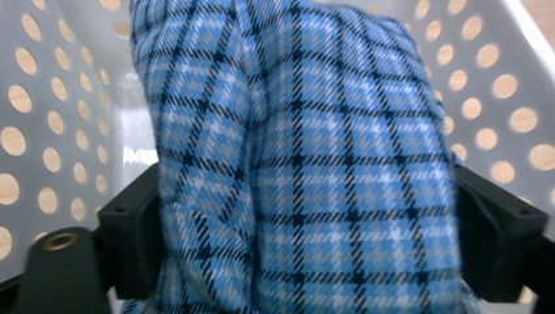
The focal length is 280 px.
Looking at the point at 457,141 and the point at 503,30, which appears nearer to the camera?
the point at 503,30

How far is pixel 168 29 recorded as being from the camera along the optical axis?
6.6 cm

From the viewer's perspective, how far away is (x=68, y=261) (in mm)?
51

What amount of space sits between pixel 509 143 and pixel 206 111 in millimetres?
110

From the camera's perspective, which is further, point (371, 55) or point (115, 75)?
point (115, 75)

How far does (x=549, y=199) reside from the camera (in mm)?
93

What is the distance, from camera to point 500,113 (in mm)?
105

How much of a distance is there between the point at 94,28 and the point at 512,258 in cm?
16.9

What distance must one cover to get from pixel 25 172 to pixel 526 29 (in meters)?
0.166

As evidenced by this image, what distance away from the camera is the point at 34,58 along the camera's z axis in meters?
0.095

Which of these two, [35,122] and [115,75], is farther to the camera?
[115,75]

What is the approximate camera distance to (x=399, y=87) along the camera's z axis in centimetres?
6.6

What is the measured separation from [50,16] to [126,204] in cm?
9.4

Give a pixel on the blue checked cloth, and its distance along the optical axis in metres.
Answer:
(295, 162), 0.055 metres

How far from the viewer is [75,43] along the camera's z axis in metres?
0.120

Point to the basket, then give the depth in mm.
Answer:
(58, 118), 102 mm

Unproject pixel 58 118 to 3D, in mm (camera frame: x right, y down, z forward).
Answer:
(-79, -14, 102)

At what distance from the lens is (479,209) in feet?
0.210

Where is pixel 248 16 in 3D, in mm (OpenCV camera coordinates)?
(-6, -32, 65)
